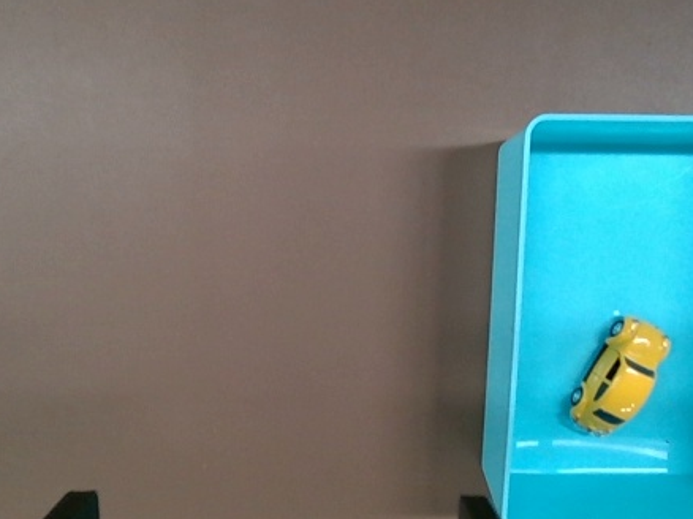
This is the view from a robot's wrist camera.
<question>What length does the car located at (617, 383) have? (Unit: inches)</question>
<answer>4</answer>
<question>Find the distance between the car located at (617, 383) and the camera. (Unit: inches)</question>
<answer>20</answer>
